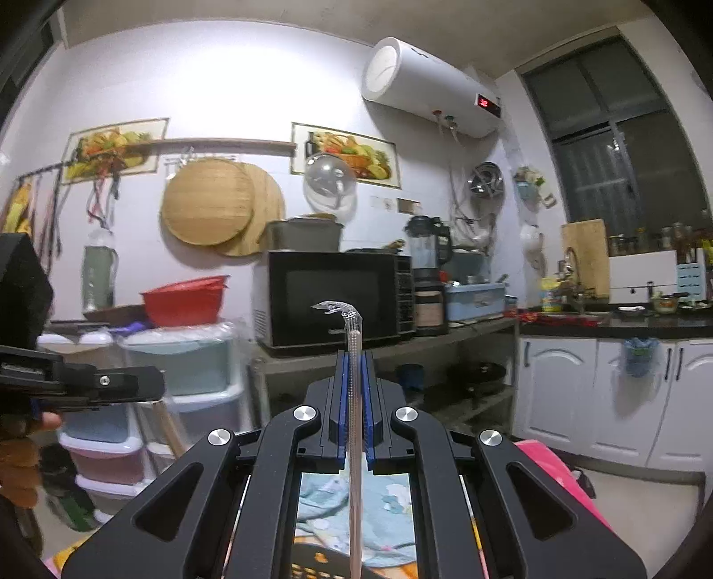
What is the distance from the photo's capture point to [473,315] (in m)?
1.109

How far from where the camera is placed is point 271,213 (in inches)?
40.58

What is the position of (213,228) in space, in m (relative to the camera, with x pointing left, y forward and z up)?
(0.523, 0.906, 0.237)

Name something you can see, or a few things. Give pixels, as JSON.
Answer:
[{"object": "clear plastic wrapper", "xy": [354, 401]}, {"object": "black microwave", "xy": [335, 295]}]

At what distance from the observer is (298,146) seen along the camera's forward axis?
44.02 inches

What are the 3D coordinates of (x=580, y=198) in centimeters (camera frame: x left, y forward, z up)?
(-155.8, 131.0, 64.2)

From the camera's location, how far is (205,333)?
1.998 feet

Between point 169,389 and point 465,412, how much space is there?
3.546 ft

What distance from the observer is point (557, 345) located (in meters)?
0.987

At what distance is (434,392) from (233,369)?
955 mm

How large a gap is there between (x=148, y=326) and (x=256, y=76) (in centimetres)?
126.9

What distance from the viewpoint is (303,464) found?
6.6 cm

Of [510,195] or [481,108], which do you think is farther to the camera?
[510,195]

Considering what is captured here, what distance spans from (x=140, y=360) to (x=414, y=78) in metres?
1.588

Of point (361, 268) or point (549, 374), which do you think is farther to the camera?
point (549, 374)

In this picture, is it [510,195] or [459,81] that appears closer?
[459,81]

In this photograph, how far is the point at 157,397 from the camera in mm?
123

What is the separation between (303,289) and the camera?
727 mm
